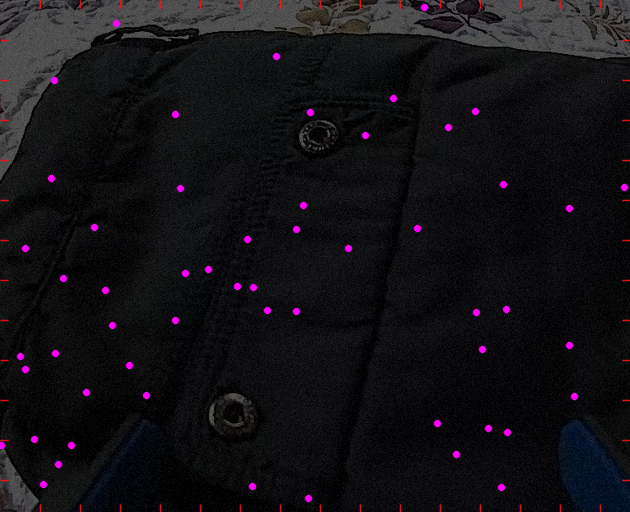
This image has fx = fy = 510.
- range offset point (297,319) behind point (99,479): 34 mm
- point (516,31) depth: 272 mm
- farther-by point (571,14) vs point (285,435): 188 mm
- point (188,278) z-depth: 123 mm
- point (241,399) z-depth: 108 mm
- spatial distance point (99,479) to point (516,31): 310 mm
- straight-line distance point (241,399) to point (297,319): 22 mm
